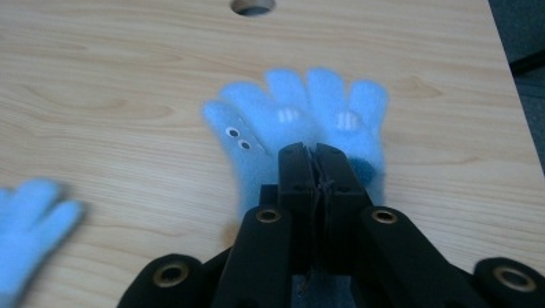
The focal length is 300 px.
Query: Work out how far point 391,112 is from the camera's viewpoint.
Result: around 0.234m
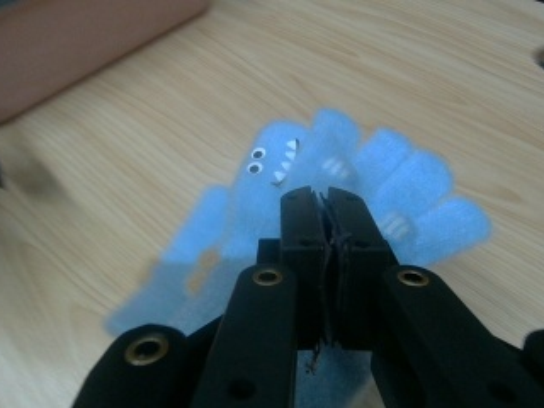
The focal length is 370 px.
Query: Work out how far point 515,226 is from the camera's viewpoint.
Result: around 0.214m
